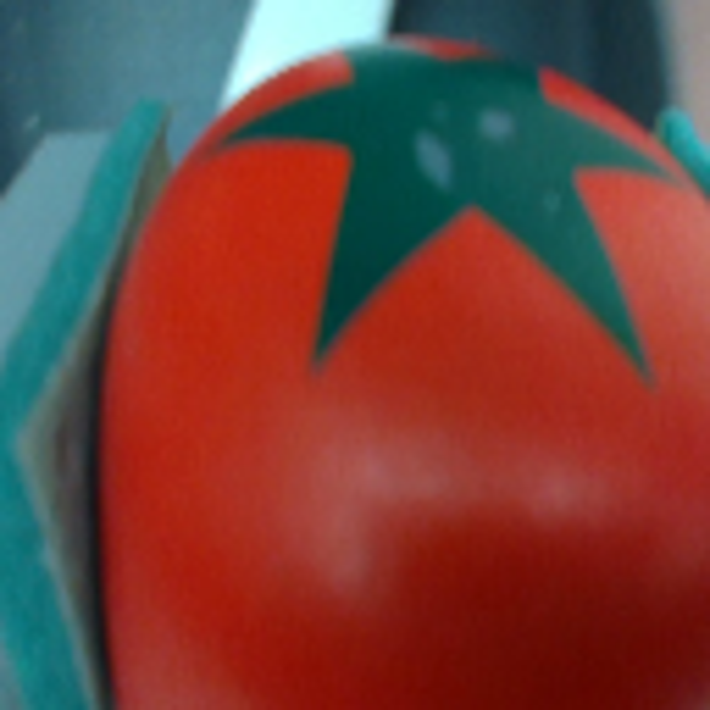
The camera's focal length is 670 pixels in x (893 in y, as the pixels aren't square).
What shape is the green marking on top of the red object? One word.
Star
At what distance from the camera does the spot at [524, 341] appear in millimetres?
By my estimate, the spot at [524, 341] is 44 mm from the camera.
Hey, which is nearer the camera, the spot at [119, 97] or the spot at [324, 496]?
The nearer to the camera, of the spot at [119, 97] and the spot at [324, 496], is the spot at [324, 496].
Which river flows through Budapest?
The Danube
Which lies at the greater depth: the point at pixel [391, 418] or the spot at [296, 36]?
From the camera's viewpoint, the farther of the point at pixel [391, 418] and the spot at [296, 36] is the spot at [296, 36].
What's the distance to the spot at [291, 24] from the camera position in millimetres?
Measured from the camera, the spot at [291, 24] is 97 mm away.
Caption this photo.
Toy-like tomato between teal gripper jaws
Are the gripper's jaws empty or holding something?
They are around a round red object.
